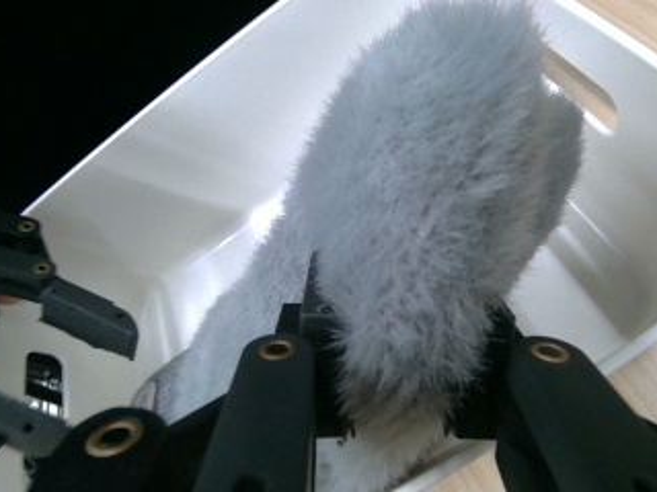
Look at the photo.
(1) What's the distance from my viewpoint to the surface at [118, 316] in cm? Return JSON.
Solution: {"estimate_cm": 18.1}
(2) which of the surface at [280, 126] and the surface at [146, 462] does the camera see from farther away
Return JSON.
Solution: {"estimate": "surface at [280, 126]"}
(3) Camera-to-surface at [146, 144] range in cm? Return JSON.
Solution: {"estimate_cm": 23.2}
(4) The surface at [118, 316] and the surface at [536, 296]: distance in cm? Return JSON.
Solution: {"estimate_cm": 17.9}
